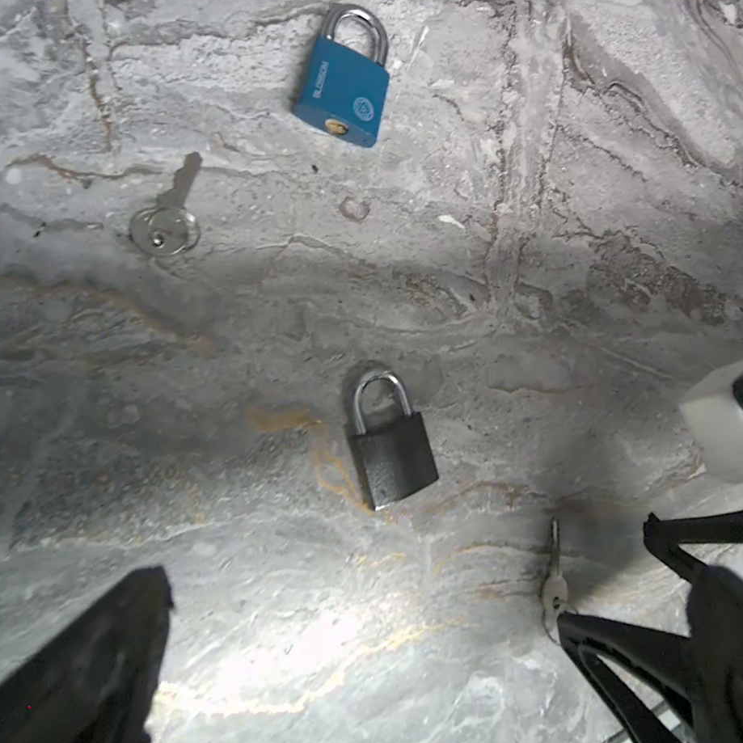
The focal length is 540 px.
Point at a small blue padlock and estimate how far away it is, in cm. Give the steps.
Position in the image: (340, 104)
Endpoints: (310, 60), (388, 85)
Size in pixels = √((388 − 310)² + (85 − 60)²) = 82 px
Physical size ≈ 3.6 cm
Depth = focal length × physical size / size in pixels = 540 × 3.6 / 82 = 23.7 cm
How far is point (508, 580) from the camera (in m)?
0.25
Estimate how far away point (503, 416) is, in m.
0.26
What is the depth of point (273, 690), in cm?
19.6
